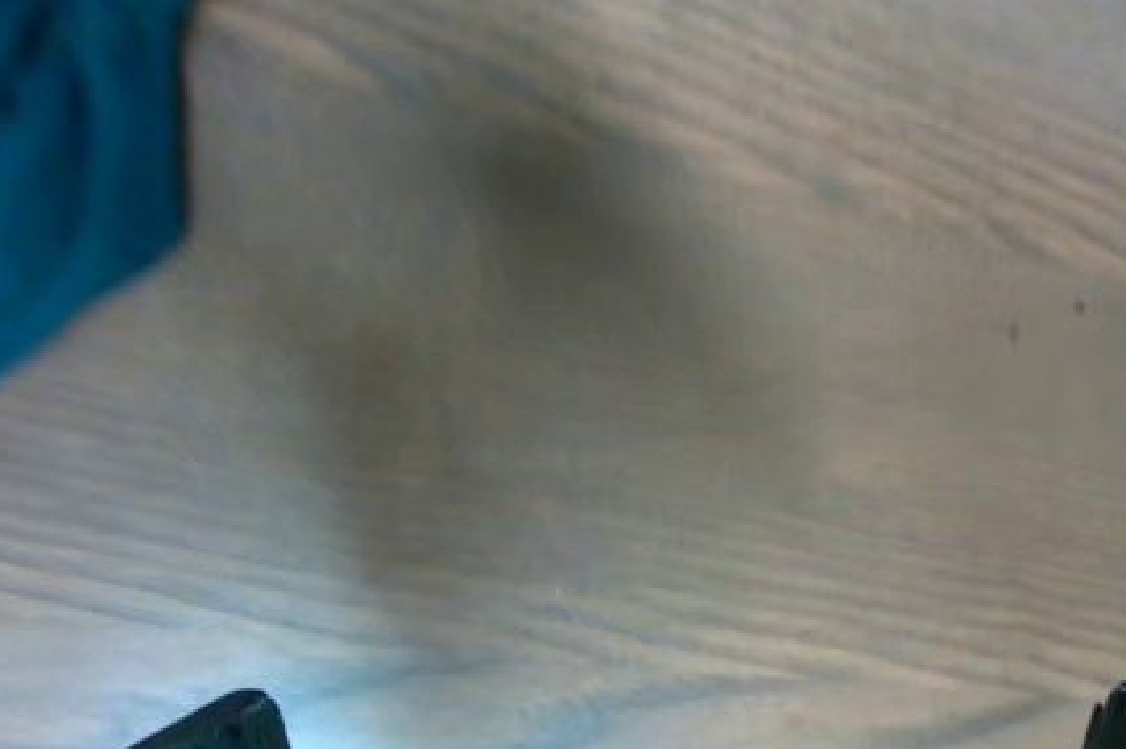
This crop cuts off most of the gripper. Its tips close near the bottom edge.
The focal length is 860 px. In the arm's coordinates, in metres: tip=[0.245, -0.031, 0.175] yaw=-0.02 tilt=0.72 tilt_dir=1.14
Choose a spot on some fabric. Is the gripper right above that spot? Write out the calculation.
Fabric: at (11, 207)
Spot straight below the gripper: (489, 645)
Error right in the picture ≈ -0.131 m
Error up in the picture ≈ 0.112 m
Picture right, in the arm's axes = (cos(yaw), sin(yaw)) = (cos(-0.02), sin(-0.02)) = (1.000, -0.020)
Picture up, in the arm's axes = (-sin(yaw), cos(yaw)) = (0.020, 1.000)
Move = error right × picture right + error up × picture up = -0.131 × (1.000, -0.020) + 0.112 × (0.020, 1.000) = (-0.129, 0.115) m
Target = tip + move = (0.245, -0.031) + (-0.129, 0.115) = (0.116, 0.084) m
Distance to move = √((-0.129)² + 0.115²) = 0.173 m
Lined up (within 0.02 m)? 0.173 ≥ 0.02, so no
